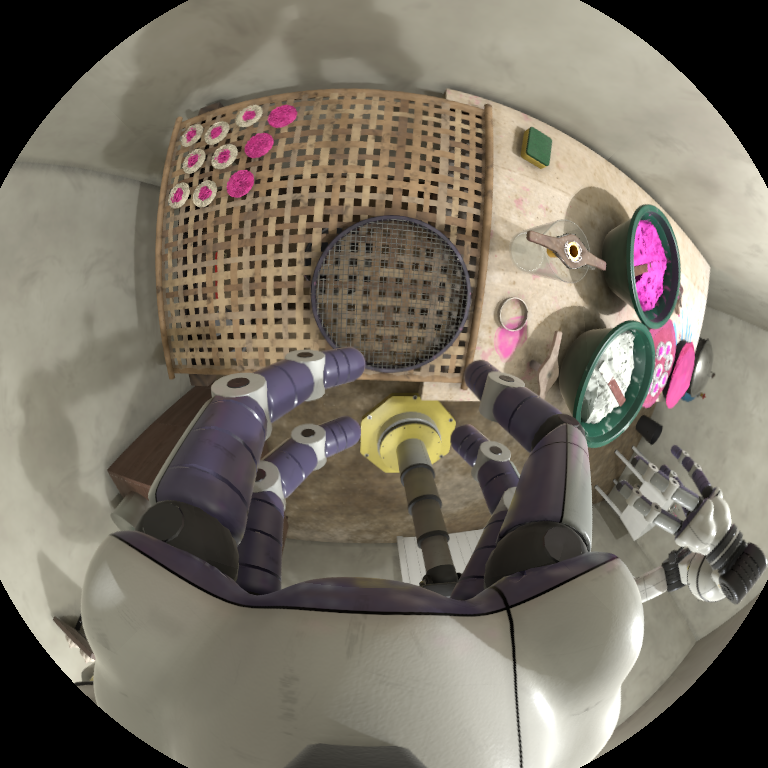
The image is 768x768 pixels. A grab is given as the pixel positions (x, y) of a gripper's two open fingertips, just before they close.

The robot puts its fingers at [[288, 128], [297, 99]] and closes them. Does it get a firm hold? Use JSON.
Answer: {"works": false, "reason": "slips"}

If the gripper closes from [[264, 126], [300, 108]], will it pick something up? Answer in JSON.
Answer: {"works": true}

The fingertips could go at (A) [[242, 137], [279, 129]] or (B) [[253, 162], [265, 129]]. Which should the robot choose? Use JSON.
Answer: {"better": "B", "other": "slips"}

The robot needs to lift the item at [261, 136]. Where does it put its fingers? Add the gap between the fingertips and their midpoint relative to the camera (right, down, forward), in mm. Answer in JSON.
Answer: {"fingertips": [[243, 158], [275, 132]], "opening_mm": 84, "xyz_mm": [-251, -480, 320]}

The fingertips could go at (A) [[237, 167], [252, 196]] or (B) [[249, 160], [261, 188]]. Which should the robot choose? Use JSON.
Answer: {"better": "A", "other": "slips"}

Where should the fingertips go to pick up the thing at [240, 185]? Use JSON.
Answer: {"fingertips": [[235, 170], [247, 197]]}

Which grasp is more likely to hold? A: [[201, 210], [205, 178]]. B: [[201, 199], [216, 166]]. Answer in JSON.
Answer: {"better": "A", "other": "finger_hits_object"}

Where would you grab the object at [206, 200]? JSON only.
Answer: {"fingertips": [[200, 211], [210, 177]]}

